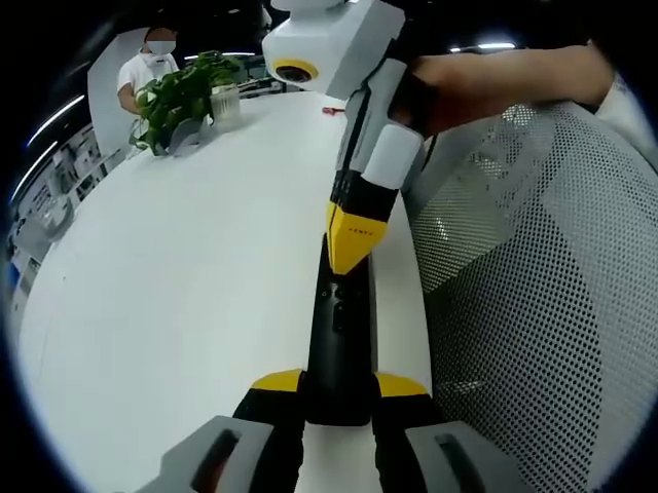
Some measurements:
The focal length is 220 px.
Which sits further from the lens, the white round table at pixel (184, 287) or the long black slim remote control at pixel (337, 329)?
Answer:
The white round table.
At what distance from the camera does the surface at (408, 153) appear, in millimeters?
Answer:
Approx. 89 mm.
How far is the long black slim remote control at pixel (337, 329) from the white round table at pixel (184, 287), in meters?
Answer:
Approx. 0.144 m.
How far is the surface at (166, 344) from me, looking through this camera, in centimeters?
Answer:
Approx. 12.4 cm.
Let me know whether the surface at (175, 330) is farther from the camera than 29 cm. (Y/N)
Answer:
N.
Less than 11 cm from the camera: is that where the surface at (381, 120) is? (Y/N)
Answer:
Y.
